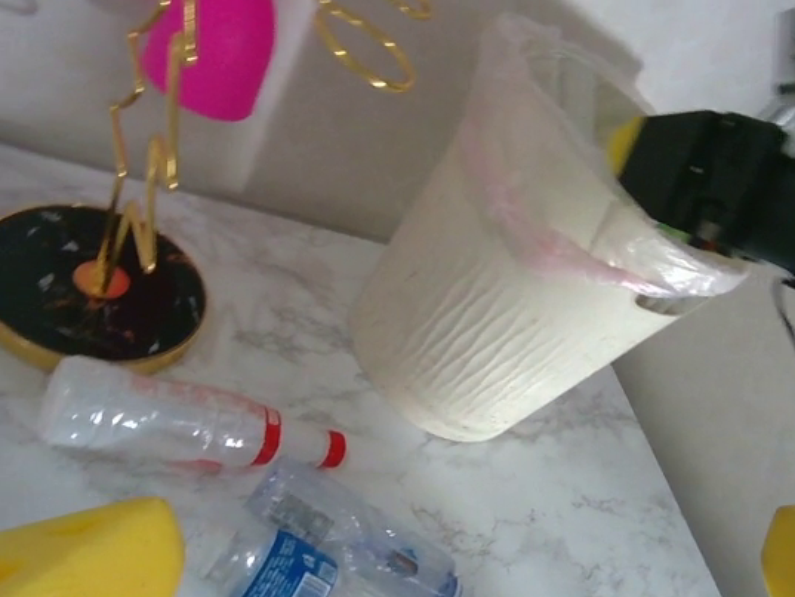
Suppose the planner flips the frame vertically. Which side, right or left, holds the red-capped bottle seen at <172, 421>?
Left.
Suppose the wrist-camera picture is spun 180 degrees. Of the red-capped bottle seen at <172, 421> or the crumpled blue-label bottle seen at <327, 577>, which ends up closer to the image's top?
The crumpled blue-label bottle.
